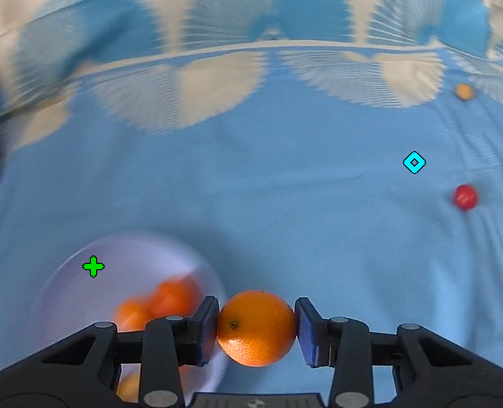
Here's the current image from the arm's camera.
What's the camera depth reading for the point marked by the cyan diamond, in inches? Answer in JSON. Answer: {"result_in": 13.9}
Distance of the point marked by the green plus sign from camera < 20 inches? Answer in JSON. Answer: {"result": true}
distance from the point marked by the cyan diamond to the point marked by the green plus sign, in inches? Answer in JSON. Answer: {"result_in": 14.7}
